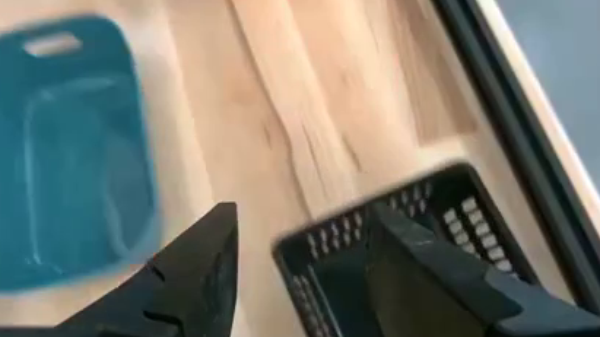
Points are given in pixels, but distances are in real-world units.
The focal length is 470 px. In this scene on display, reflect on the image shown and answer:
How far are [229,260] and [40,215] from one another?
255 millimetres

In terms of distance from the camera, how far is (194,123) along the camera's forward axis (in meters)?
0.315

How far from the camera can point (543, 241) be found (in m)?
0.289

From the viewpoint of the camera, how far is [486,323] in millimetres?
63

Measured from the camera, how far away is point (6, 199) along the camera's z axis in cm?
27.6

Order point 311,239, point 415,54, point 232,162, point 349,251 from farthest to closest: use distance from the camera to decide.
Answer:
point 415,54 → point 232,162 → point 349,251 → point 311,239

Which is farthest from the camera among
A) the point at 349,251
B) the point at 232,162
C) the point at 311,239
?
the point at 232,162

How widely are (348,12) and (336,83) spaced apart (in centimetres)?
5.7

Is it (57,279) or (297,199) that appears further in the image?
(297,199)

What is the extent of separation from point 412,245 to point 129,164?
254 millimetres

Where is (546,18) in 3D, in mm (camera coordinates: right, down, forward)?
(644, -394, 1266)

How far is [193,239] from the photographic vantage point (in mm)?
85

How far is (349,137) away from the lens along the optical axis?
0.311 m

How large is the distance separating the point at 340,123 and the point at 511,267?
0.429 ft

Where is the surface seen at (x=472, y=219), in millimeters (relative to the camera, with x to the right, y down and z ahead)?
(92, 27, 262)

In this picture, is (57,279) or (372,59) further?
(372,59)

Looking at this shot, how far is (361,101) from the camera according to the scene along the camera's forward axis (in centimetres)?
31.8

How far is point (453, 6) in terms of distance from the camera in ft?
1.039

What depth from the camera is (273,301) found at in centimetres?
28.3

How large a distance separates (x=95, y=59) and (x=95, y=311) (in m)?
0.281

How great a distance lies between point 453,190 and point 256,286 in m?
0.126

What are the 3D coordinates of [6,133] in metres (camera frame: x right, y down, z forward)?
(-0.188, -0.022, 0.290)

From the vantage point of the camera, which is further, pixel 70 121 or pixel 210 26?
pixel 210 26
